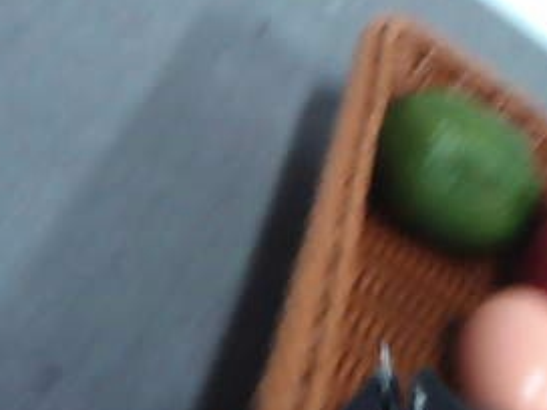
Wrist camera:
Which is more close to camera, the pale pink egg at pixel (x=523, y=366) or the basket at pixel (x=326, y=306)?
the basket

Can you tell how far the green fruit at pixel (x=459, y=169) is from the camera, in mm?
344 millimetres

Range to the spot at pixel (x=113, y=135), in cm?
31.8 centimetres

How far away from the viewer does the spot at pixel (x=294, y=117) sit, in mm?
384 millimetres

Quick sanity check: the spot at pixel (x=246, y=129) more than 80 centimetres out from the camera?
nope

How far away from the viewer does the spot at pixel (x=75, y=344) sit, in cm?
25.3 centimetres

